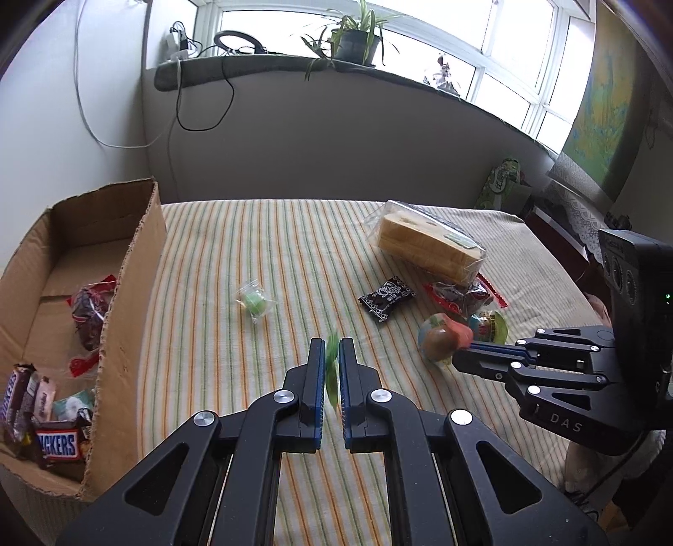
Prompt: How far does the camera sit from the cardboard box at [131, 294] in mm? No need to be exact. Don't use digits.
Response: One hundred thirty millimetres.

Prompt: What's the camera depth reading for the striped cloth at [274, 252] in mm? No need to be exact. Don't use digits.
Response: Two hundred forty millimetres.

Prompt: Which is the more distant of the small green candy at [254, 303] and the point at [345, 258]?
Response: The point at [345, 258].

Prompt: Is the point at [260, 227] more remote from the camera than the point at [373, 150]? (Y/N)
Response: N.

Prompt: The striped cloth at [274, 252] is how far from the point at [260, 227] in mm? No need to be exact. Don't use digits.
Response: Forty-one millimetres.

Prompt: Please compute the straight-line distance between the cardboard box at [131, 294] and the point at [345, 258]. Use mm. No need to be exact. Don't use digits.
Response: One hundred ninety millimetres.

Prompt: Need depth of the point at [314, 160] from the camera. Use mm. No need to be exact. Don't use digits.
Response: Six hundred forty-five millimetres.

